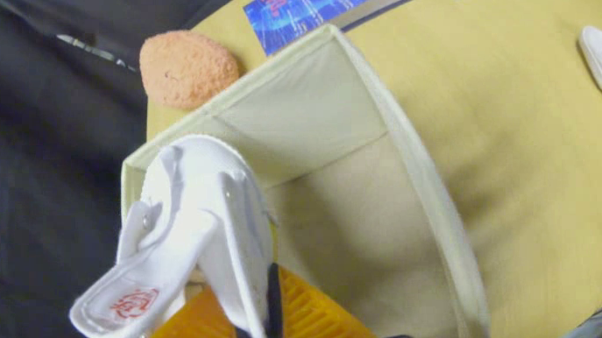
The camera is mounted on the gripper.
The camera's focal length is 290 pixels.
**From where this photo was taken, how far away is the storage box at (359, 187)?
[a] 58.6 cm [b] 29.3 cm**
b

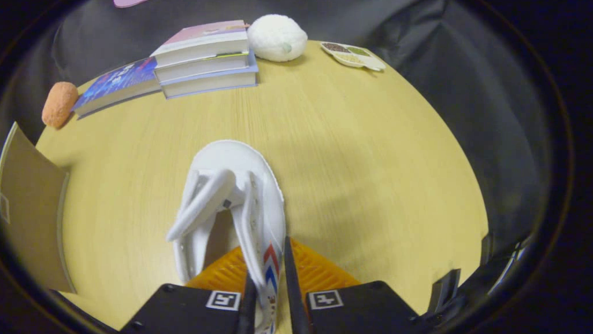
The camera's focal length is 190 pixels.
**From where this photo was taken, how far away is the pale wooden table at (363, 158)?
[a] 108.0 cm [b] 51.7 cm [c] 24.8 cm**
c

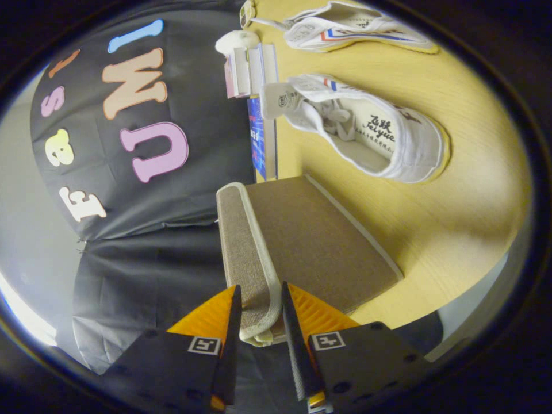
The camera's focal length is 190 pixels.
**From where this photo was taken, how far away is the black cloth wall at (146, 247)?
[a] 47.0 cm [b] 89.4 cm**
b

